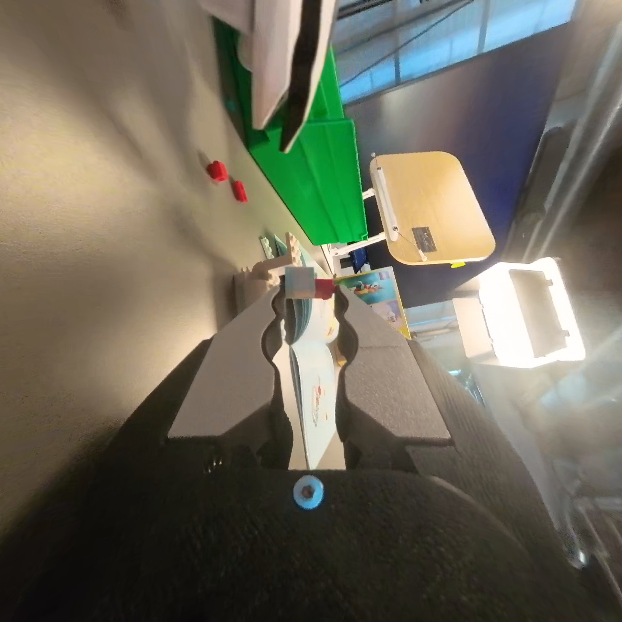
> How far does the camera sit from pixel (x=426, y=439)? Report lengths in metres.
approx. 0.063 metres
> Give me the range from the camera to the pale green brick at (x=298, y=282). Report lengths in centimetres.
approx. 13.9 centimetres
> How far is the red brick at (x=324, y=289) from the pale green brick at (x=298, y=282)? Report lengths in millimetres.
approx. 14 millimetres
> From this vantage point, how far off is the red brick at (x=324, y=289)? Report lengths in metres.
approx. 0.139 metres
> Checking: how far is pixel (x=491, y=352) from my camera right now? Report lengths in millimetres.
approx. 744 millimetres
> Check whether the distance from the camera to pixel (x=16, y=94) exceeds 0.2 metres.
nope
